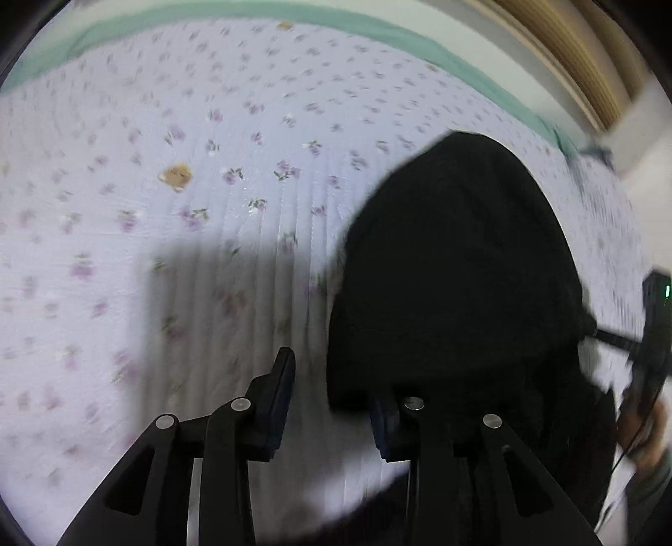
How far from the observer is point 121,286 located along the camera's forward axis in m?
0.111

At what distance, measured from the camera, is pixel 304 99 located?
7.68 inches

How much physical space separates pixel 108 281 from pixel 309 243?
12.5cm

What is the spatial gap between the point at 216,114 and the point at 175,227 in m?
0.107

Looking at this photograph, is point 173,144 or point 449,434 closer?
point 449,434

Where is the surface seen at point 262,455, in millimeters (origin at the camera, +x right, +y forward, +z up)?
(-21, 65, -51)

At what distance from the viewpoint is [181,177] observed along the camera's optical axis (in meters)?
0.140

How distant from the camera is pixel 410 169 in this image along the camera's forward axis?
175 millimetres

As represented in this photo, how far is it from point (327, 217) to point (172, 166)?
0.114m

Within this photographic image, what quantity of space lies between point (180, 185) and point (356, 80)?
22.8 centimetres

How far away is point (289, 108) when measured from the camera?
0.612 ft

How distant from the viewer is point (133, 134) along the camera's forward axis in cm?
13.4

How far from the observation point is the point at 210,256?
0.134 m

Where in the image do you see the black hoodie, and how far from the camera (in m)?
[454,269], 0.141 m

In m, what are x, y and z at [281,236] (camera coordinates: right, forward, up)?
(-0.029, 0.151, 0.029)

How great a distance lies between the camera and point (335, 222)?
16.5cm

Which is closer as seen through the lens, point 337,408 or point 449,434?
point 449,434
